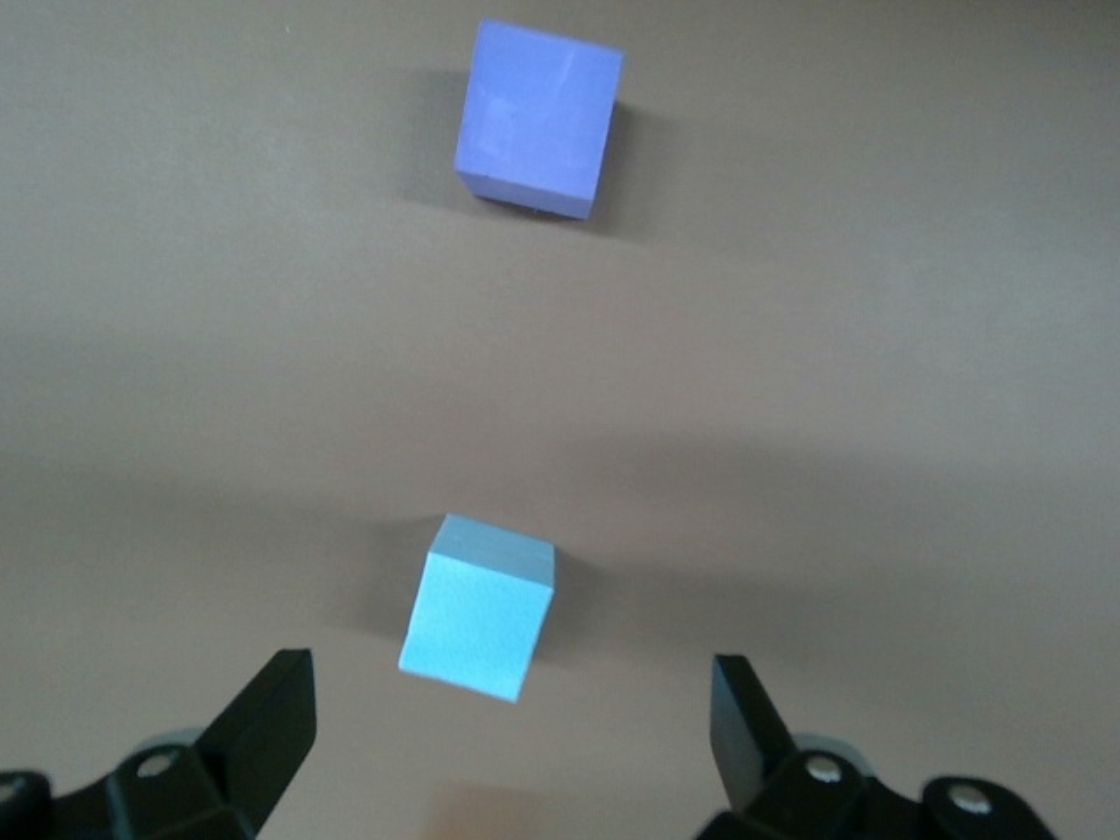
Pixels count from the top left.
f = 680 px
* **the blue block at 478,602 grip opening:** 5.9 centimeters
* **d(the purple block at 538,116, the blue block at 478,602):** 21.3 centimeters
